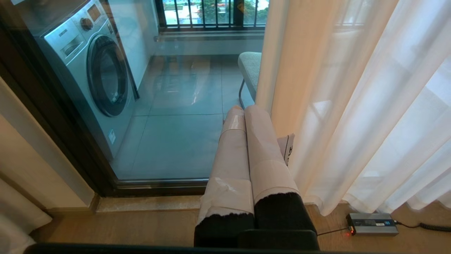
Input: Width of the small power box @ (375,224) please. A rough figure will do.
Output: It's about 107 mm across.
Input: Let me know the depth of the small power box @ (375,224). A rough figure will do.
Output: Around 1181 mm.
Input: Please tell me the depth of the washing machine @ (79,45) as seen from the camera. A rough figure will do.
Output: The camera is 713 mm from the washing machine @ (79,45).
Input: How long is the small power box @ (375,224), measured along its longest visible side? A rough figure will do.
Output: 234 mm or so.
